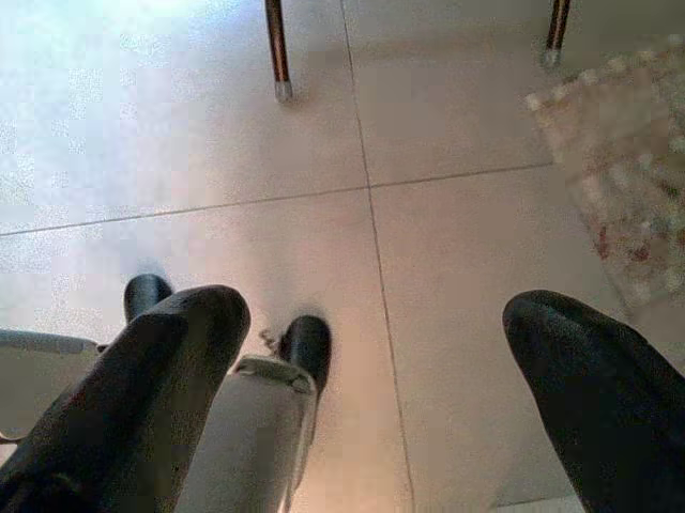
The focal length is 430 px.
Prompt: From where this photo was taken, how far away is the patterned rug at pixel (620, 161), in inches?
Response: 26 in

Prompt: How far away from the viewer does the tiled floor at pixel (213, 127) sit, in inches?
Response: 25 in

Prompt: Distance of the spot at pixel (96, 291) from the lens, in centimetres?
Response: 62 cm

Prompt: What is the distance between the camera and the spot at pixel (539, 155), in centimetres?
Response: 66 cm

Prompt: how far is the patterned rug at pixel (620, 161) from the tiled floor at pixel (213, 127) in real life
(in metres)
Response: 0.62 m

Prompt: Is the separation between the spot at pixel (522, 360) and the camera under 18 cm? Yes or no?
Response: yes

